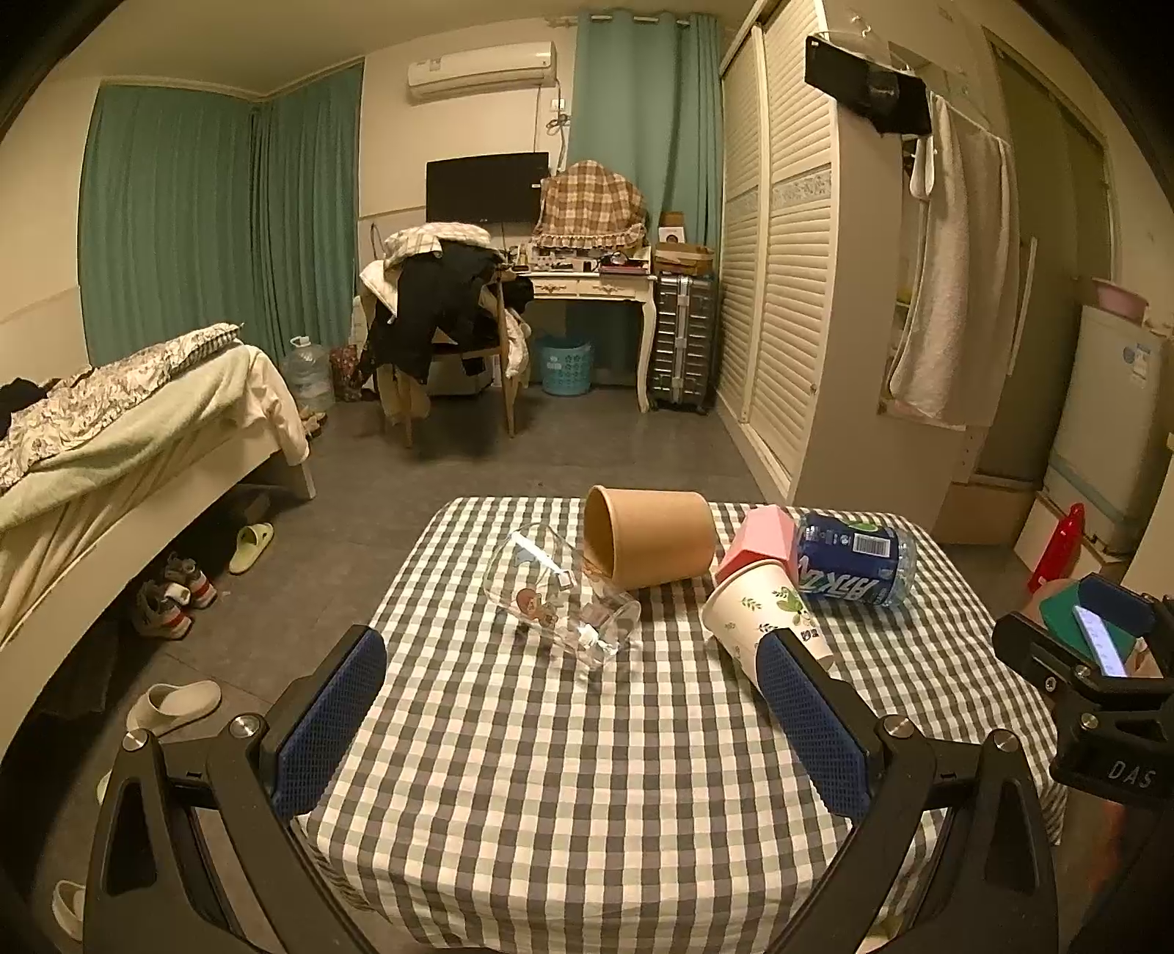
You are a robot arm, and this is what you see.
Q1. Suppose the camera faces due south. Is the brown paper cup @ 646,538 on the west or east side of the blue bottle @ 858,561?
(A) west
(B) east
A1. B

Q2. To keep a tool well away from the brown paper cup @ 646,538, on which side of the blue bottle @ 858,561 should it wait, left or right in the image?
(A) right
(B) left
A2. A

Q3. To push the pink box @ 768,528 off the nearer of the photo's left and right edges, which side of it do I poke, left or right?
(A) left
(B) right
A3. A

